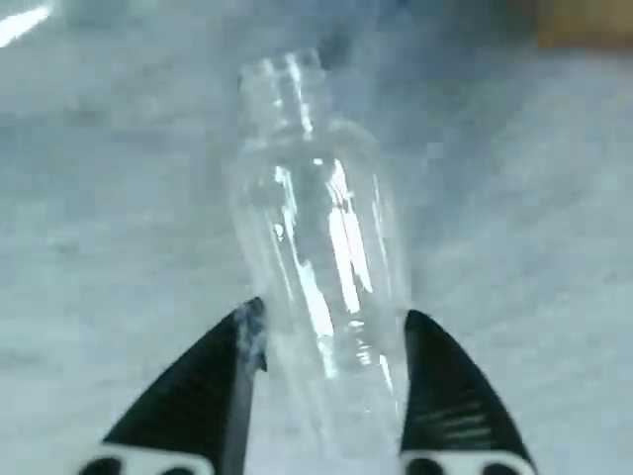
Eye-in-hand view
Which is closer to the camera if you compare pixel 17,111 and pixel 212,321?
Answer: Pixel 17,111.
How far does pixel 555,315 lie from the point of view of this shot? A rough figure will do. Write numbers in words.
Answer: Sixteen centimetres.
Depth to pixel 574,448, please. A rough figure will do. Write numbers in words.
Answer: Nineteen centimetres.
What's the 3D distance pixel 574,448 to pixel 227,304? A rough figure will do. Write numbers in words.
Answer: Sixteen centimetres.
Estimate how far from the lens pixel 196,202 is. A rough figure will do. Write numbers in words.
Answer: Thirteen centimetres.
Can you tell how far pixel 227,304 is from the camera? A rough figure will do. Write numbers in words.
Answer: Fifteen centimetres.
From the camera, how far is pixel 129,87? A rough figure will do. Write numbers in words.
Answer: Eleven centimetres.
